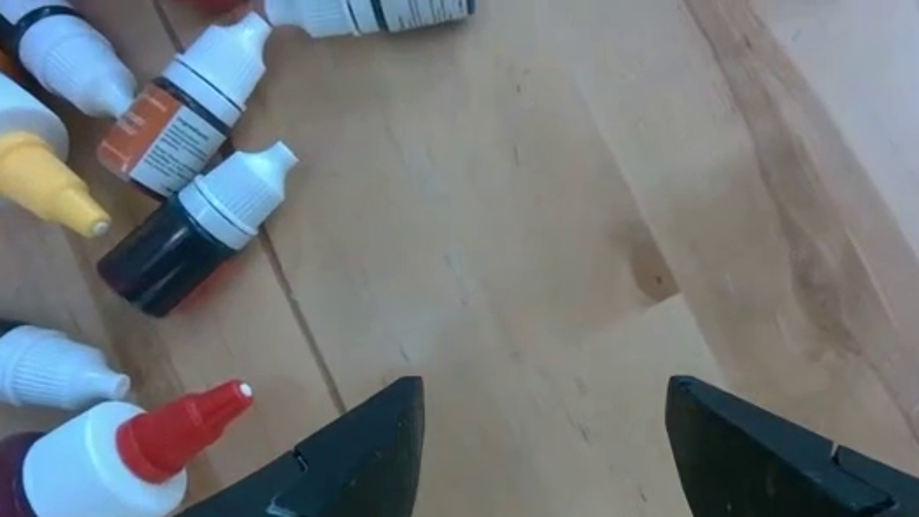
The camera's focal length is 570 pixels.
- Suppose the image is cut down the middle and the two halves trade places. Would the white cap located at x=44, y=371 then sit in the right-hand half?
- Yes
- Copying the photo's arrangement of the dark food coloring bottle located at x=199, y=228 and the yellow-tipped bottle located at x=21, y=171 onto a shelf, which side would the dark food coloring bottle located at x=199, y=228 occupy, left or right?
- Right
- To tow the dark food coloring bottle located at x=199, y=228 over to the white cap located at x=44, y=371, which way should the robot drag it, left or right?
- Left
